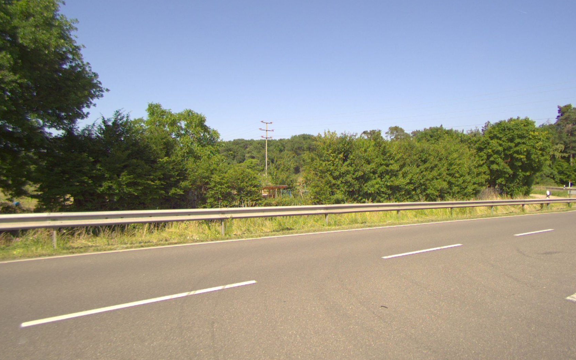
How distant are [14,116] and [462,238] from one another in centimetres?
1624

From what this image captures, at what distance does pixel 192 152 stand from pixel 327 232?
16302 mm

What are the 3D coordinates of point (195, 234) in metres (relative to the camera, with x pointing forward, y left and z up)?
(9.12, 2.52, -1.43)

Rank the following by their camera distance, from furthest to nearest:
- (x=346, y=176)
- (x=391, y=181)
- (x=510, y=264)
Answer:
(x=391, y=181) → (x=346, y=176) → (x=510, y=264)

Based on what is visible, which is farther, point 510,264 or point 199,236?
point 199,236

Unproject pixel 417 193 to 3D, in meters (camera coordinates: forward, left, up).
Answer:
(30.20, -11.51, -1.15)

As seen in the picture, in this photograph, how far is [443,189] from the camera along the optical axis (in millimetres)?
32629

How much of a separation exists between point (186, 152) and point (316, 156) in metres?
9.55

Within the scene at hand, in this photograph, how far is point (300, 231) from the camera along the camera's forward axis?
979cm

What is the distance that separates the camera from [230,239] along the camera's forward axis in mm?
8373

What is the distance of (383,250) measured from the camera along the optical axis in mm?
7455

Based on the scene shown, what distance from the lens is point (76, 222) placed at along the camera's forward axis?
286 inches

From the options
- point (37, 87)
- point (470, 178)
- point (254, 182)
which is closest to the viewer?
point (37, 87)

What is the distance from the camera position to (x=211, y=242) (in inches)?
315

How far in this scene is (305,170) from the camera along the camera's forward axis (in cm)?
2508

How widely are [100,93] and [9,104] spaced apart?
3042 mm

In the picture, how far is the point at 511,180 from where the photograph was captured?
4087 centimetres

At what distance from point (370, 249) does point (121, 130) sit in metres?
15.1

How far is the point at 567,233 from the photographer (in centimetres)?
1053

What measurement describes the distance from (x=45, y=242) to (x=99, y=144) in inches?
389

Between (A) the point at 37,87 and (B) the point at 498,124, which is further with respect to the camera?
(B) the point at 498,124

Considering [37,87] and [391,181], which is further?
[391,181]

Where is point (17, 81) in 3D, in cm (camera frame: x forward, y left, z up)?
(1278, 1049, 368)
